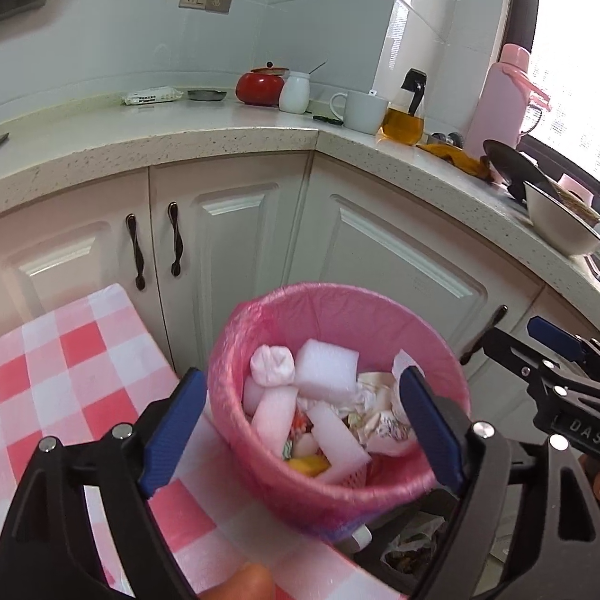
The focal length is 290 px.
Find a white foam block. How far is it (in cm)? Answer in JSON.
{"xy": [326, 368], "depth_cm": 31.6}
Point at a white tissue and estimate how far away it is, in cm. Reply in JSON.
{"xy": [271, 363], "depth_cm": 29.6}
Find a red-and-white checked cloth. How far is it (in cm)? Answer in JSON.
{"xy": [85, 368], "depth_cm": 25.1}
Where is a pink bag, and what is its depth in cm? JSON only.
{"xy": [363, 320], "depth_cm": 35.3}
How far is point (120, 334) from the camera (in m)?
0.30
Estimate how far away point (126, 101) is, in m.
0.53
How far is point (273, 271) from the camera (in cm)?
64.0
